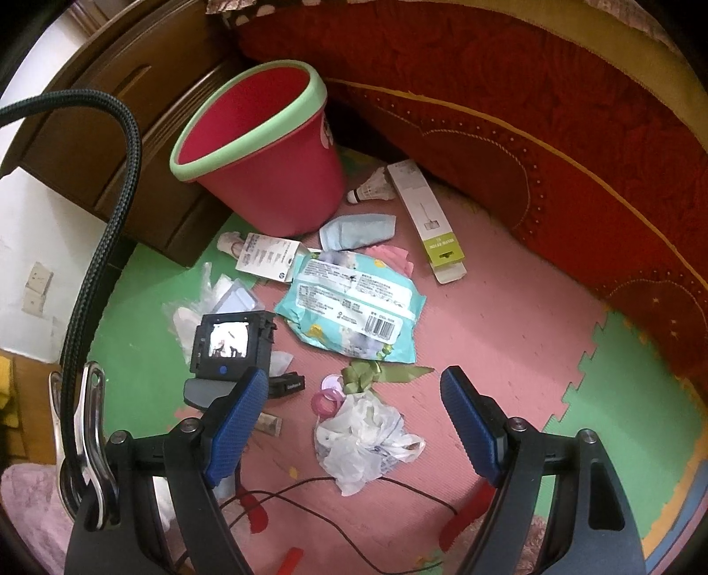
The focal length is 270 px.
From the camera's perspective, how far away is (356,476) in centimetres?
30.9

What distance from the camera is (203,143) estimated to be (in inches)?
14.00

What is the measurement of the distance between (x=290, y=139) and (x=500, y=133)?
253 mm

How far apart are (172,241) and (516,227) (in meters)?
0.64

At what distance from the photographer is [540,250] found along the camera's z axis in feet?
1.16

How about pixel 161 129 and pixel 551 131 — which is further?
pixel 161 129

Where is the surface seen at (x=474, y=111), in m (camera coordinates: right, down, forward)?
(0.145, -0.220, 0.245)

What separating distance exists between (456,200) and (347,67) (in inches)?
11.34

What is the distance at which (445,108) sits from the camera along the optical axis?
0.882 ft

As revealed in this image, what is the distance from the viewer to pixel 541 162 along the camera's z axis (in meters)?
0.24

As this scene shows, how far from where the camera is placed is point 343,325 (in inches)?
14.72

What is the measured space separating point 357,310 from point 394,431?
0.17 m

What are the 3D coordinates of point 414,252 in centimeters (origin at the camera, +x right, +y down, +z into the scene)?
(10.0, -6.8, 42.6)

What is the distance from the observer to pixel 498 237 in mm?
399

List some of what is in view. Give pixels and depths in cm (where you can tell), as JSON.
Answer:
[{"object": "crumpled white plastic bag", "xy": [363, 437], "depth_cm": 32.6}, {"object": "red bedspread", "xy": [531, 110], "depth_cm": 19.0}, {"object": "wooden cabinet", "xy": [103, 147]}, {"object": "red bin", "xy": [265, 146], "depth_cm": 24.9}]

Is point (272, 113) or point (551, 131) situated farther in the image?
point (272, 113)

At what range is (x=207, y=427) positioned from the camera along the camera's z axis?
0.07 meters

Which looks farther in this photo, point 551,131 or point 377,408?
point 377,408
